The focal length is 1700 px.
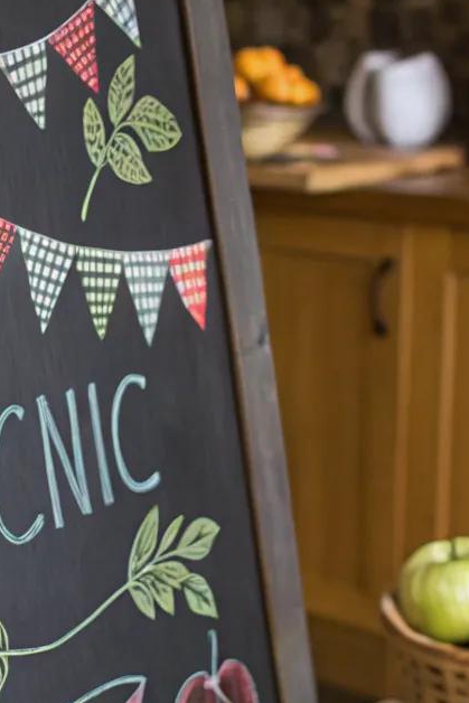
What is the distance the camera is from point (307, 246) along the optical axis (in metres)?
3.10

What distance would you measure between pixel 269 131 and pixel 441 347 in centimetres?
62

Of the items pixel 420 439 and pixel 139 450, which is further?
pixel 420 439

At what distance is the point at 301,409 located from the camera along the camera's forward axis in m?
3.19

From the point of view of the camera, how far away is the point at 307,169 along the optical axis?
301 centimetres

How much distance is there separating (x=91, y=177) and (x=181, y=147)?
9 cm

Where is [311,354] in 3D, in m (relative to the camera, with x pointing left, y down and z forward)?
(-0.14, 0.01, 3.15)

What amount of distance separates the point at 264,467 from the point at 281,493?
2cm

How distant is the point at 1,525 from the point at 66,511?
0.05 meters

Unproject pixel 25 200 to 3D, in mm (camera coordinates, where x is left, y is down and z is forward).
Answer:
(103, -74, 837)

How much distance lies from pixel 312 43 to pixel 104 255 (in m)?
3.02

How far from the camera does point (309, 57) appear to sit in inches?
151

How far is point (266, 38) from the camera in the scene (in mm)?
3932

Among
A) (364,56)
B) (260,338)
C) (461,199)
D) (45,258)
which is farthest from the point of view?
(364,56)

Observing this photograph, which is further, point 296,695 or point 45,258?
point 296,695

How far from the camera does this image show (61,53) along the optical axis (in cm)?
87

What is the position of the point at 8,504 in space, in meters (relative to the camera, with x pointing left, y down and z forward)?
(0.11, 0.07, 0.81)

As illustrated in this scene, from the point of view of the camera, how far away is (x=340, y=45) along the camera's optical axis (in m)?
3.78

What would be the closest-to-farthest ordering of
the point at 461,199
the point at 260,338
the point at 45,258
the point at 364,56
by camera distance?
the point at 45,258 → the point at 260,338 → the point at 461,199 → the point at 364,56

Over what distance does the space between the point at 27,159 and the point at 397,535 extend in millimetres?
2308

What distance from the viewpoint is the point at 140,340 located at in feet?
2.98

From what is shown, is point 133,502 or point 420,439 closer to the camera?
point 133,502

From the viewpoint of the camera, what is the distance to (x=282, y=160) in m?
3.14
